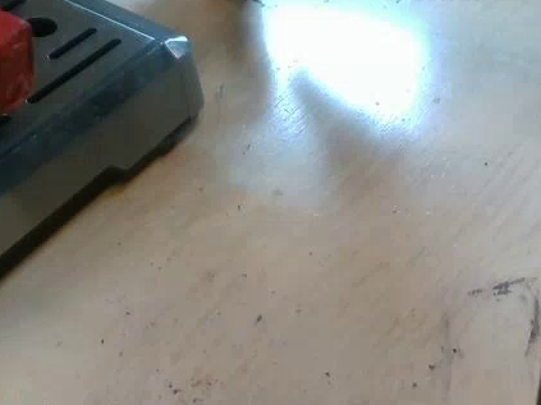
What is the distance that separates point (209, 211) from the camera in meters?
0.390

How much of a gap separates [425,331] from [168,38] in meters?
0.194

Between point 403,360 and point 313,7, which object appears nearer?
point 403,360

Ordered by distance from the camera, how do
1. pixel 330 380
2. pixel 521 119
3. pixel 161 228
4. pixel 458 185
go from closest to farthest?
1. pixel 330 380
2. pixel 161 228
3. pixel 458 185
4. pixel 521 119

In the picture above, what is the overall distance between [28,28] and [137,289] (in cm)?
20.8

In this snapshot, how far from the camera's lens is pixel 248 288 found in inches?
14.08

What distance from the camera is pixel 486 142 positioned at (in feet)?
1.491

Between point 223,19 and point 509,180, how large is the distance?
0.213 meters

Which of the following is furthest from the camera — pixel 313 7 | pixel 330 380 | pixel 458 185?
pixel 313 7

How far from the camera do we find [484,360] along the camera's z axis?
0.343 meters

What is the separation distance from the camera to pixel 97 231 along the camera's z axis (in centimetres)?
37.2

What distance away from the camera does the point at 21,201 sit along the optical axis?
0.326 metres

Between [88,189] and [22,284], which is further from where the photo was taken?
[88,189]

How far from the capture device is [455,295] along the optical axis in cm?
36.8

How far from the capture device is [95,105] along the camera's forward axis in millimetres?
357

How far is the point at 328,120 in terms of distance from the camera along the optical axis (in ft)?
1.488

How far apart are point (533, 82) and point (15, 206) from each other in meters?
0.335

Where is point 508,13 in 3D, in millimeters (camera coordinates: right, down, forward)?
(167, -133, 561)

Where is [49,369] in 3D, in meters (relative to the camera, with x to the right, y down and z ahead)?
(-0.091, 0.069, 0.314)

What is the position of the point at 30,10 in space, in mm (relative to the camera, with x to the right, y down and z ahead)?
(-123, -98, 397)

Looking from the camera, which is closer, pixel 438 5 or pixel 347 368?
pixel 347 368

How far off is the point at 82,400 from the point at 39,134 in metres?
0.115

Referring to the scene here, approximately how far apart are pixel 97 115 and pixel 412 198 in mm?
169
